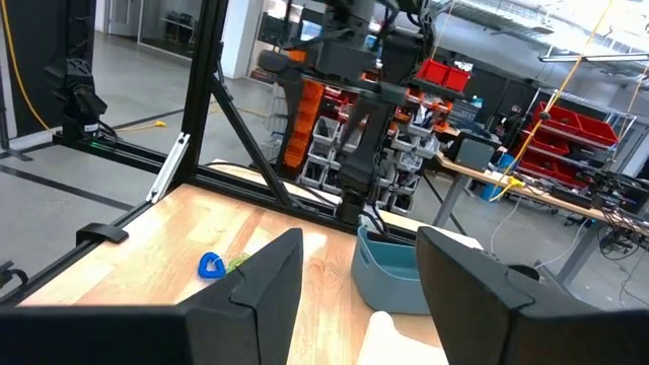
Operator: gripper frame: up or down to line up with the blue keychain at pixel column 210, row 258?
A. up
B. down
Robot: B.
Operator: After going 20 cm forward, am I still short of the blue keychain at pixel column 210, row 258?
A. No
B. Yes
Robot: B.
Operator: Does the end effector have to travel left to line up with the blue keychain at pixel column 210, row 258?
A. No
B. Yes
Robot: B.
